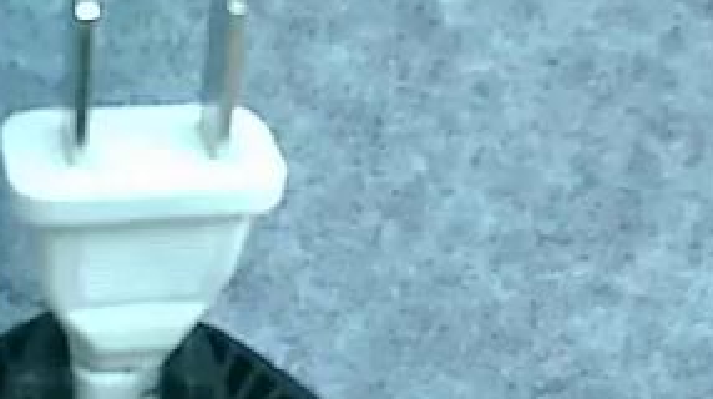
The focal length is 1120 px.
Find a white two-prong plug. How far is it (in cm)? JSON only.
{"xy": [138, 198], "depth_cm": 10.2}
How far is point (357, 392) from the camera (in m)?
0.15
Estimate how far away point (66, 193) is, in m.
0.10
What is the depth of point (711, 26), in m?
0.15
